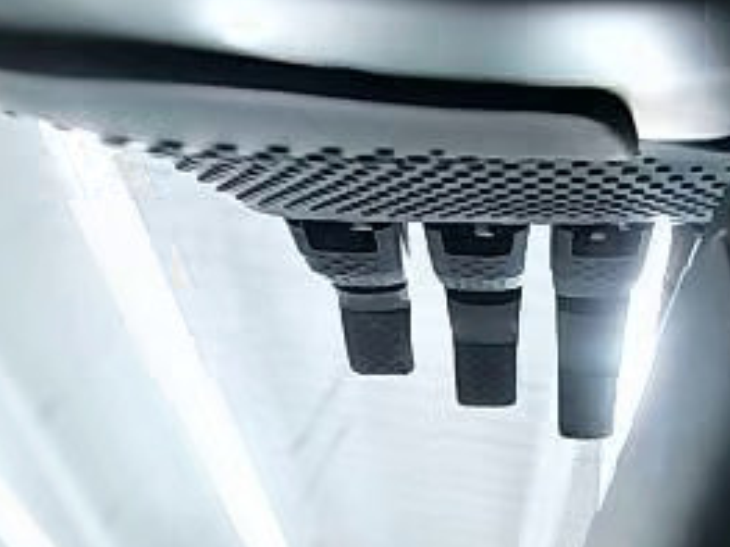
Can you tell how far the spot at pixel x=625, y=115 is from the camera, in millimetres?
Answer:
68 mm
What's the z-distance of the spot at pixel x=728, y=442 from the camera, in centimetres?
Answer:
5.6 cm
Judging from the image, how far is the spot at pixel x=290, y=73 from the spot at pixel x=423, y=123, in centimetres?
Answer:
1.1 cm
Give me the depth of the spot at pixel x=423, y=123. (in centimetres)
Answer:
7.2 cm
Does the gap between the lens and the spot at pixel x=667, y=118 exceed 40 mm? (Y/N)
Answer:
Y
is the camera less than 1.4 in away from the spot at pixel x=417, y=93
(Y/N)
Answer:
N
